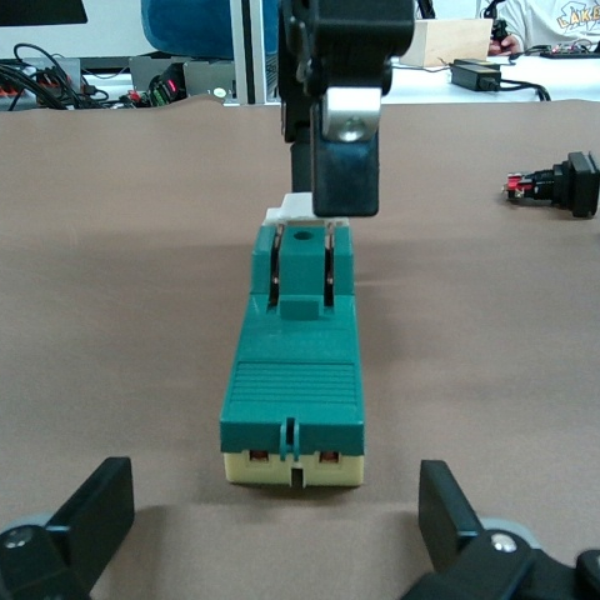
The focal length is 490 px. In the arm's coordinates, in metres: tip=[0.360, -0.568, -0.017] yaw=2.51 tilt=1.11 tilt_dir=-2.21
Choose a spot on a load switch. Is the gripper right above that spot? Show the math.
Load switch: at (295, 363)
Going straight down, the gripper lands at: (274, 488)
Error right in the picture ≈ 0.008 m
Error up in the picture ≈ 0.021 m
Picture right, in the arm's axes = (cos(yaw), sin(yaw)) = (cos(2.51), sin(2.51)) = (-0.807, 0.590)
Picture up, in the arm's axes = (-sin(yaw), cos(yaw)) = (-0.590, -0.807)
Move = error right × picture right + error up × picture up = 0.008 × (-0.807, 0.590) + 0.021 × (-0.590, -0.807) = (-0.019, -0.012) m
Target = tip + move = (0.360, -0.568) + (-0.019, -0.012) = (0.341, -0.580) m
Distance to move = √((-0.019)² + (-0.012)²) = 0.022 m
Lined up (within 0.02 m)? 0.022 ≥ 0.02, so no
